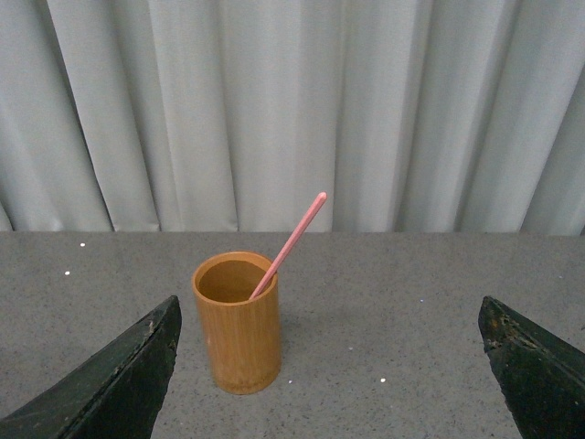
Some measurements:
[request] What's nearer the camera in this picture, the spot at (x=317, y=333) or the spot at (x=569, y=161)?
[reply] The spot at (x=317, y=333).
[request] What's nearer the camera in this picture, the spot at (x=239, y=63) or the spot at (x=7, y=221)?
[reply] The spot at (x=239, y=63).
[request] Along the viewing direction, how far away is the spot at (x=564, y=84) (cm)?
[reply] 52.9 centimeters.
